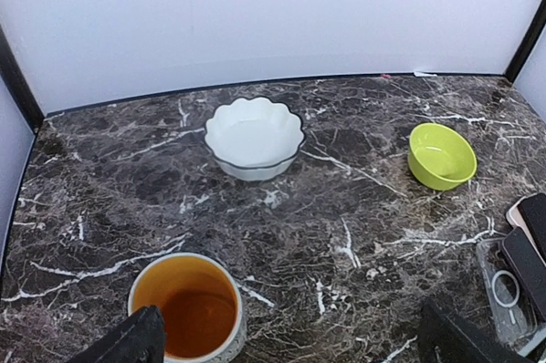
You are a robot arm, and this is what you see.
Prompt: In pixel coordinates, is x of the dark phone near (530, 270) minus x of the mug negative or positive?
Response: positive

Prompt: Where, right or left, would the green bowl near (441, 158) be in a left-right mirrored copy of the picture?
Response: left

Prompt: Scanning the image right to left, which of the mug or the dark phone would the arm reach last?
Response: the mug

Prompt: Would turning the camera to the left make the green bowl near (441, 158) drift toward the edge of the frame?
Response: yes

